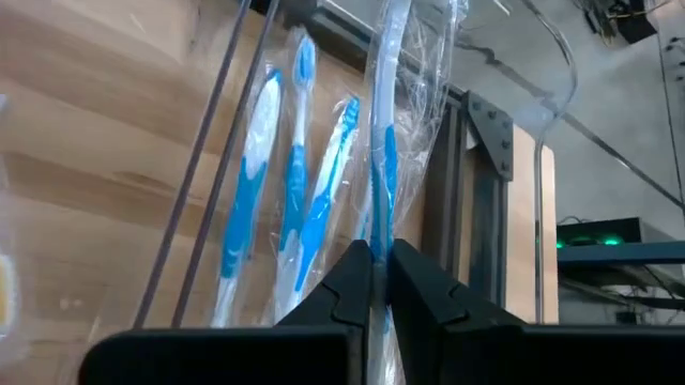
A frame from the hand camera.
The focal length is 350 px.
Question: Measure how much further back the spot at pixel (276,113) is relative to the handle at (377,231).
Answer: 101 mm

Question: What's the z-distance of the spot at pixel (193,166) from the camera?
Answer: 173 mm

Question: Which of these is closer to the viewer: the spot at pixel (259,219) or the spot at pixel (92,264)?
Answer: the spot at pixel (92,264)

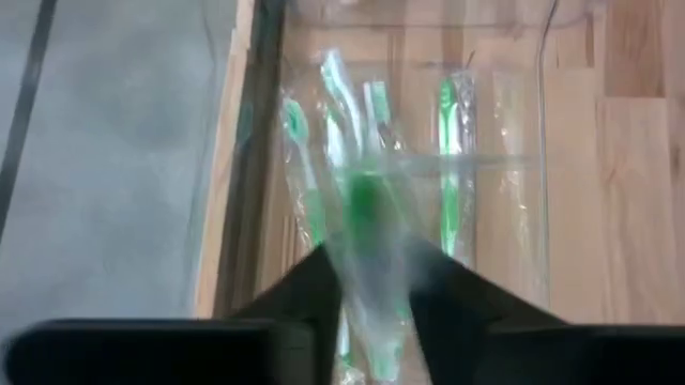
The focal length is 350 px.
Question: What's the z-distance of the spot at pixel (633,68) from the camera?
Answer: 240 mm

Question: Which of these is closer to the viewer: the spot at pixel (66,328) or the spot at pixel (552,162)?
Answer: the spot at pixel (66,328)

